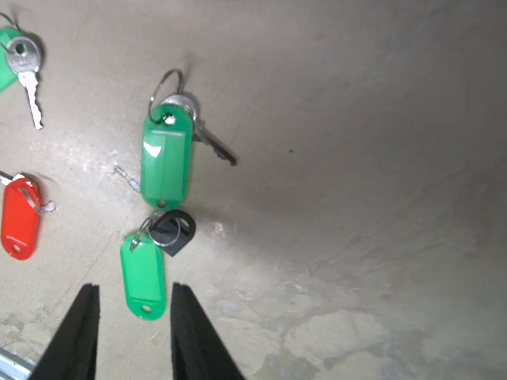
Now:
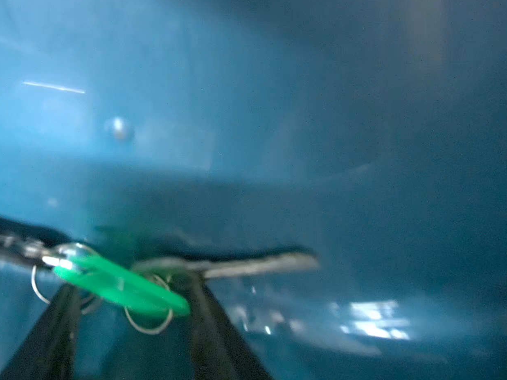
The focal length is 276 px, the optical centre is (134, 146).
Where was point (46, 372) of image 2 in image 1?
on the gripper
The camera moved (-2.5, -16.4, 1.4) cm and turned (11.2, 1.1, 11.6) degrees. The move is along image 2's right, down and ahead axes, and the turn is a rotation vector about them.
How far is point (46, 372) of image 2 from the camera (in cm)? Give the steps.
Same point in image 1: it moves with the camera, so can't triangulate
Depth by eye ≈ 6.4 cm
